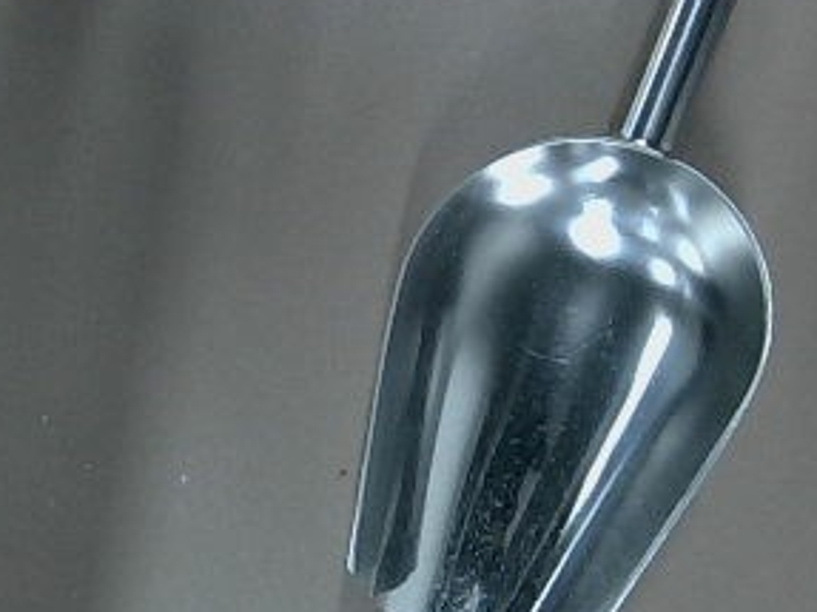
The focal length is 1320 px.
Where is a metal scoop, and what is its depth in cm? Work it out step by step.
Position in the image: (576, 343)
Opposite edges: (499, 162), (769, 297)
Size in the image = √((769 - 499)² + (297 - 162)²) = 302 px
True size ≈ 7.8 cm
Depth = focal length · true size / size in the image = 1320 · 7.8 / 302 = 34.1 cm
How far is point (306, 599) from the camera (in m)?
0.377
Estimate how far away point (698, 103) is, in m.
0.386
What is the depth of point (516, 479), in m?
0.360
